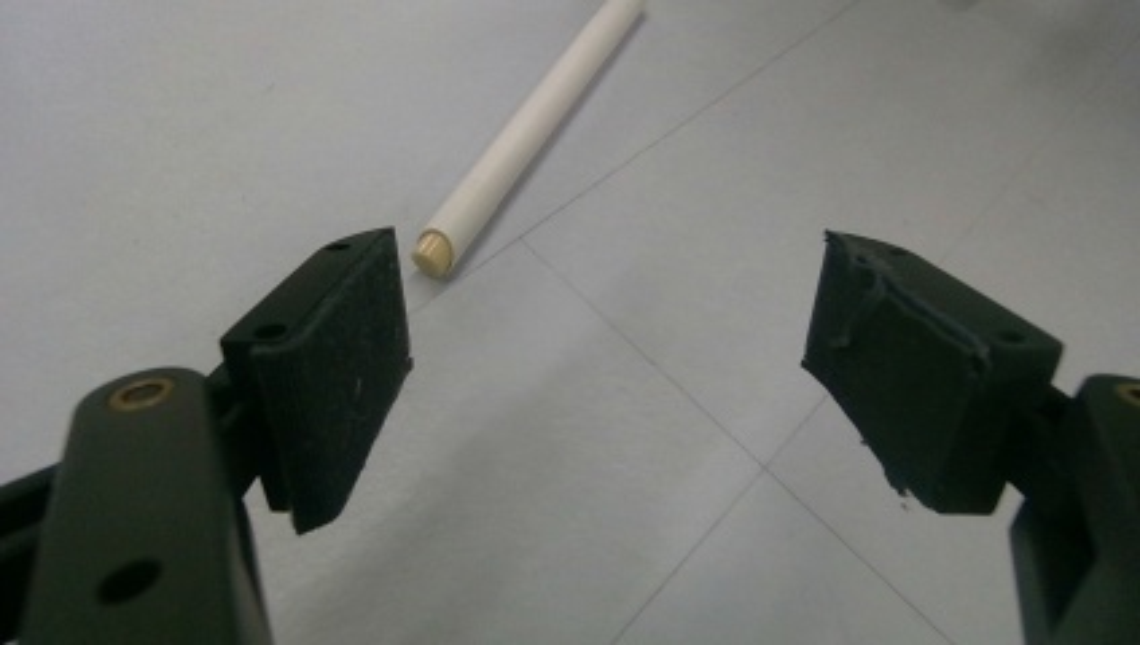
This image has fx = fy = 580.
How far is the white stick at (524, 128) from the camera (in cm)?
17.1
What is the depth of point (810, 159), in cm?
19.6
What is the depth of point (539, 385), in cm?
15.0
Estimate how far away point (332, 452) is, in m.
0.082
